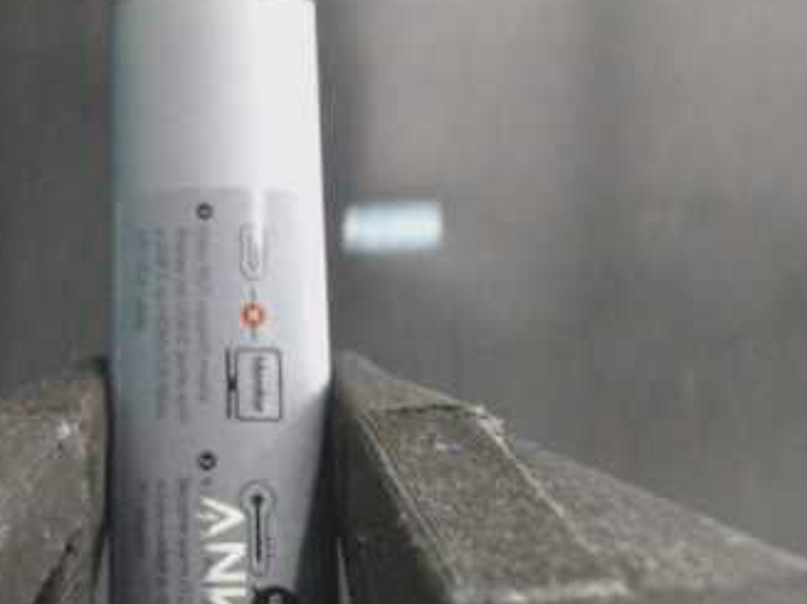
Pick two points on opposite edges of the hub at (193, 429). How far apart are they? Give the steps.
Real span ≈ 2.0 cm
Edge pixels: (113, 432), (325, 426)
Apparent span = sqrt((325 - 113)^2 + (432 - 426)^2) = 212 px
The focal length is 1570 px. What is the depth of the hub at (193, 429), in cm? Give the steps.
Depth = focal length * real span / apparent span = 1570 * 2.0 / 212 = 14.8 cm
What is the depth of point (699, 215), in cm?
29.6
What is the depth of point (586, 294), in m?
0.30
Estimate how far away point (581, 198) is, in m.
0.30
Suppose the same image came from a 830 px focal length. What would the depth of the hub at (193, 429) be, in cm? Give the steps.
Depth = focal length * real span / apparent span = 830 * 2.0 / 212 = 7.8 cm
